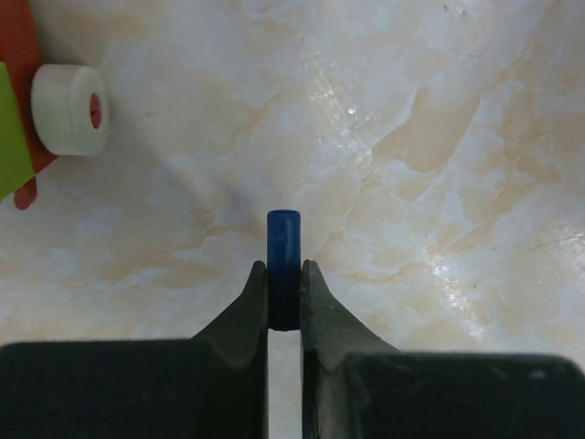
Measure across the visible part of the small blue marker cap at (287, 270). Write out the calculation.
Real span ≈ 1.0 cm
Edges: (268, 270), (300, 270)
Span in the image = 300 − 268 = 32 px
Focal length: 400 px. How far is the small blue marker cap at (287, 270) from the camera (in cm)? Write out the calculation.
Depth = focal length × real span ÷ span in the image = 400 × 1.0 ÷ 32 = 12.5 cm
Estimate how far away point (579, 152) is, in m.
0.157
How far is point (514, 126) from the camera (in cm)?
15.0
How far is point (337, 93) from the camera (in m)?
0.139
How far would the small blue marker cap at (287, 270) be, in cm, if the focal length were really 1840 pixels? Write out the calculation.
Depth = focal length × real span ÷ span in the image = 1840 × 1.0 ÷ 32 = 57.5 cm
